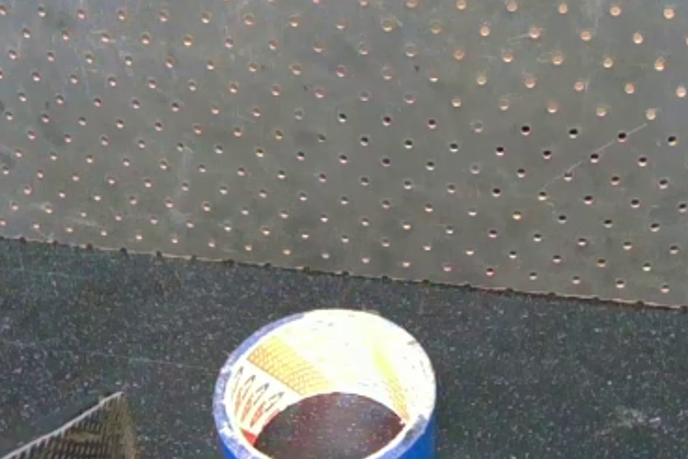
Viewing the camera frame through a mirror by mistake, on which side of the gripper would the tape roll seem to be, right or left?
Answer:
Right
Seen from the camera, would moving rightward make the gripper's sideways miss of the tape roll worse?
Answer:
Yes
